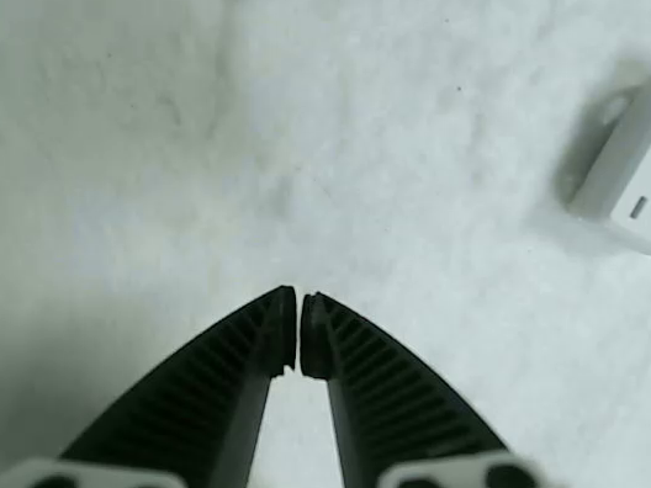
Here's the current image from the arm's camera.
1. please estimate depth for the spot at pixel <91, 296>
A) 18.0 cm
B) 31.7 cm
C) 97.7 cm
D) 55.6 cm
A) 18.0 cm
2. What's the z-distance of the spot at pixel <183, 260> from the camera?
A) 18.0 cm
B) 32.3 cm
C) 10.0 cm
A) 18.0 cm
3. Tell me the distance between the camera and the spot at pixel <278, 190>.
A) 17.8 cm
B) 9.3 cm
A) 17.8 cm
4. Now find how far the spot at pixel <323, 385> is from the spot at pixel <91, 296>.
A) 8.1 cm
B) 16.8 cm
A) 8.1 cm
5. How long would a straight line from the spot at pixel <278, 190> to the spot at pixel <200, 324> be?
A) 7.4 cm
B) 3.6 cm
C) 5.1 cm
C) 5.1 cm
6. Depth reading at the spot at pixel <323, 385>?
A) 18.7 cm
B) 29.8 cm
A) 18.7 cm
